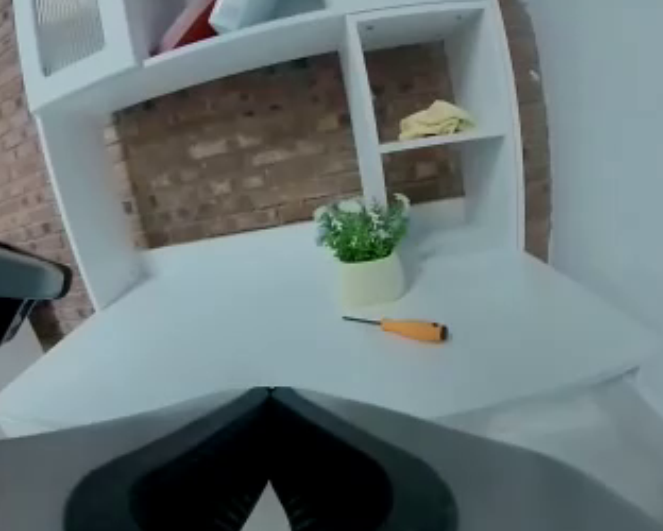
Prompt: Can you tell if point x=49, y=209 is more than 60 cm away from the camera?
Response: yes

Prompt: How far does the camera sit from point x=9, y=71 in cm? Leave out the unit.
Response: 66.0

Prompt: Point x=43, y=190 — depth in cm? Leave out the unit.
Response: 83.4

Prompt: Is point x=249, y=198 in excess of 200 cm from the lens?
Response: no

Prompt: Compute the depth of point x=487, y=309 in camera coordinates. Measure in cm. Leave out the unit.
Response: 49.7

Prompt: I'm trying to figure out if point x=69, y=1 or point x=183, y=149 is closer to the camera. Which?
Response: point x=69, y=1

